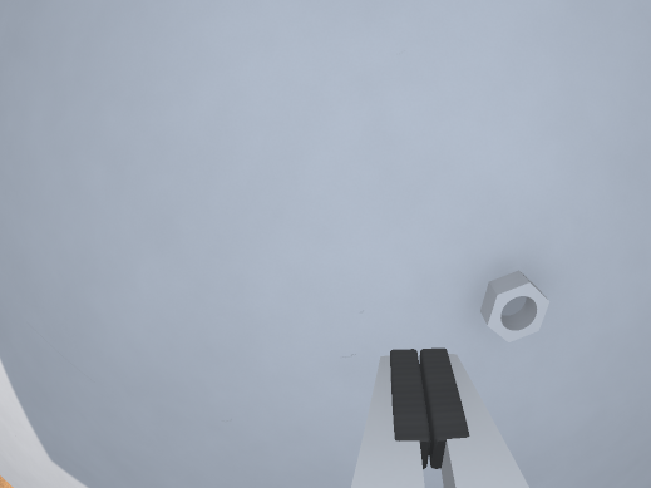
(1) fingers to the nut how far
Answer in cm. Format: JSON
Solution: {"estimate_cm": 8.1}
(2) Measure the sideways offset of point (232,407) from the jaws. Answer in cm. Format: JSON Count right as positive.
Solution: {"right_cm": -9.3}
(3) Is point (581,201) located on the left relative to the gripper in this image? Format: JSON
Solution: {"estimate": false}
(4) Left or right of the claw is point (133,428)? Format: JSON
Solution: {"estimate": "left"}
